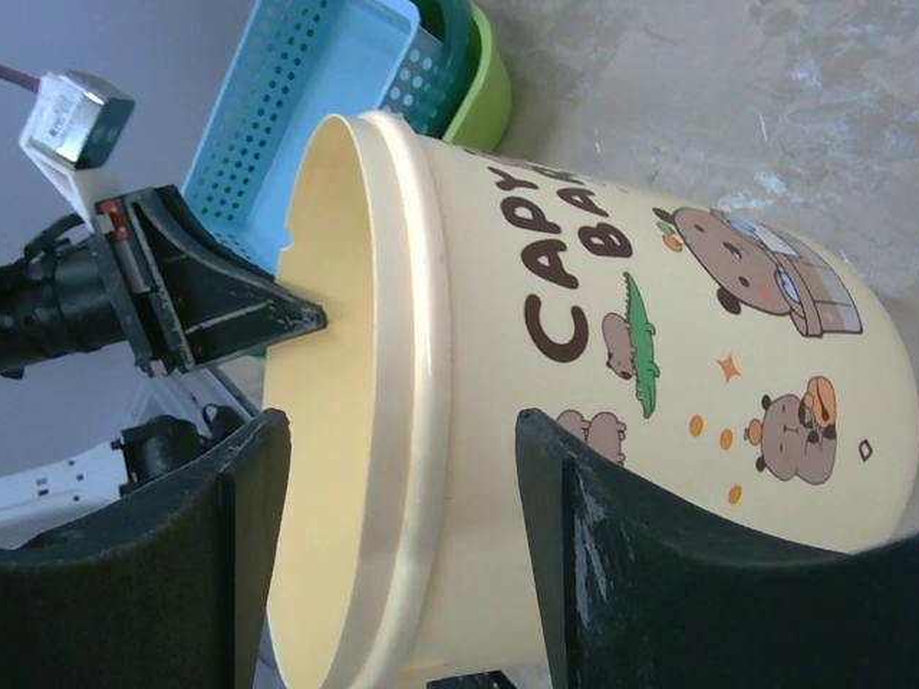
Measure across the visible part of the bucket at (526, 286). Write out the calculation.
Real span ≈ 31.1 cm
Opposite edges: (264, 402), (915, 389)
Span in the image = √((915 - 264)² + (402 - 389)²) = 651 px
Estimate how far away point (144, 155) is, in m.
0.725
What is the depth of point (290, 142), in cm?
65.9
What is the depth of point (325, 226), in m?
0.332
